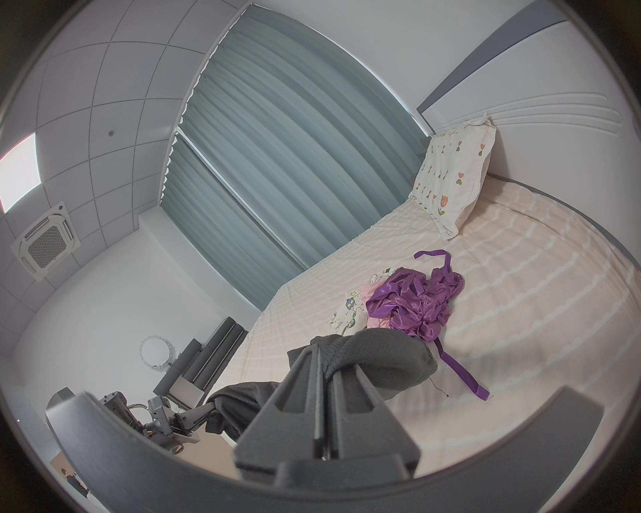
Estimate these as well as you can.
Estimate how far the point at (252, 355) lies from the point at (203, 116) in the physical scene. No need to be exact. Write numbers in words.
Eight feet.
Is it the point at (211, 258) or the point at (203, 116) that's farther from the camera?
The point at (211, 258).
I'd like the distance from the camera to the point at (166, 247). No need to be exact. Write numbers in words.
Eight feet.
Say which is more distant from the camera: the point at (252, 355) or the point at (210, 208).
The point at (210, 208).
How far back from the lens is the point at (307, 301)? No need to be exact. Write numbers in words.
Four feet.
